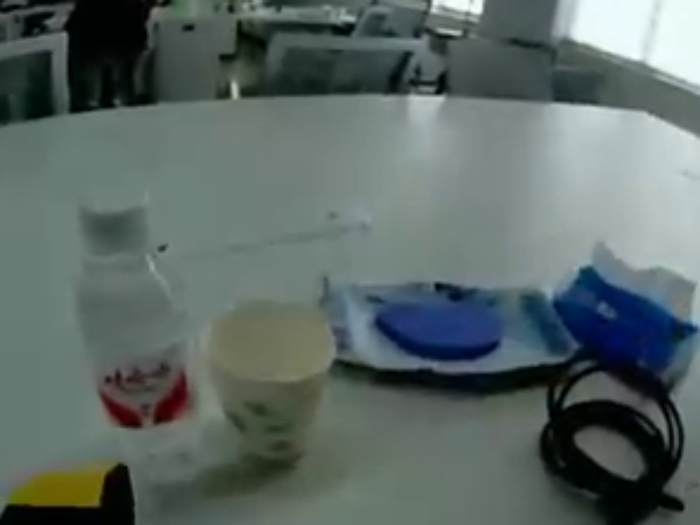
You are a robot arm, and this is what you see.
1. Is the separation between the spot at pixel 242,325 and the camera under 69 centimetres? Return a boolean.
True
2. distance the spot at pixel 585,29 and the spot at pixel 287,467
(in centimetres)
311 centimetres.
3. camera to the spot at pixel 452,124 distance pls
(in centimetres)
95 centimetres.
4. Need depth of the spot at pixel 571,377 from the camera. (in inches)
15 inches.
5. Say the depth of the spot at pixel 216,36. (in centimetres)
305 centimetres.
